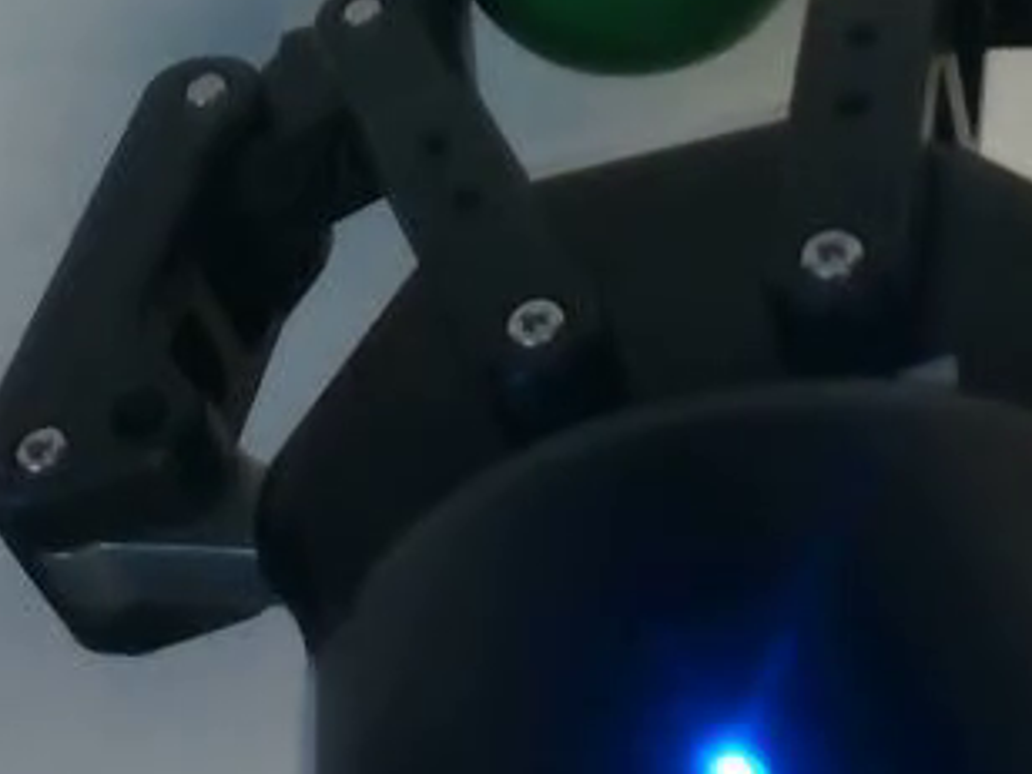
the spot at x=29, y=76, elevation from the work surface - 0.0 cm
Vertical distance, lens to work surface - 23.5 cm
